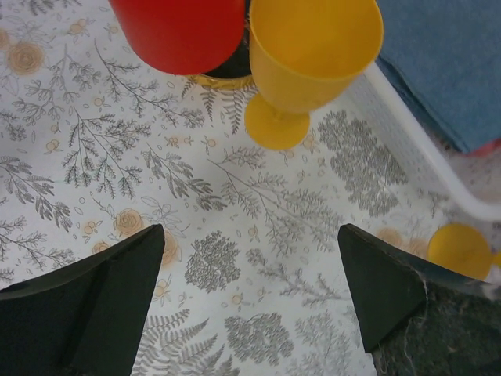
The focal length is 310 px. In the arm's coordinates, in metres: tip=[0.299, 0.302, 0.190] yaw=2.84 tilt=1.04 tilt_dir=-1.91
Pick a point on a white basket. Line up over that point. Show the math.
White basket: at (470, 179)
Going straight down, the gripper lands at: (242, 237)
Gap right in the picture ≈ 0.265 m
Gap up in the picture ≈ 0.065 m
Picture right, in the arm's axes = (cos(yaw), sin(yaw)) = (cos(2.84), sin(2.84)) = (-0.955, 0.297)
Picture up, in the arm's axes = (-sin(yaw), cos(yaw)) = (-0.297, -0.955)
Move = gap right × picture right + gap up × picture up = 0.265 × (-0.955, 0.297) + 0.065 × (-0.297, -0.955) = (-0.272, 0.017) m
Goal = tip + move = (0.299, 0.302) + (-0.272, 0.017) = (0.027, 0.319) m
Length of the move = √((-0.272)² + 0.017²) = 0.273 m
Lined up already (within 0.02 m)? 0.273 ≥ 0.02, so no
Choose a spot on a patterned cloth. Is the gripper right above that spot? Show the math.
Patterned cloth: at (117, 146)
Going straight down, the gripper lands at: (242, 237)
Gap right in the picture ≈ -0.137 m
Gap up in the picture ≈ 0.097 m
Picture right, in the arm's axes = (cos(yaw), sin(yaw)) = (cos(2.84), sin(2.84)) = (-0.955, 0.297)
Picture up, in the arm's axes = (-sin(yaw), cos(yaw)) = (-0.297, -0.955)
Move = gap right × picture right + gap up × picture up = -0.137 × (-0.955, 0.297) + 0.097 × (-0.297, -0.955) = (0.102, -0.133) m
Goal = tip + move = (0.299, 0.302) + (0.102, -0.133) = (0.401, 0.169) m
Length of the move = √(0.102² + (-0.133)²) = 0.168 m
Lined up (within 0.02 m)? 0.168 ≥ 0.02, so no
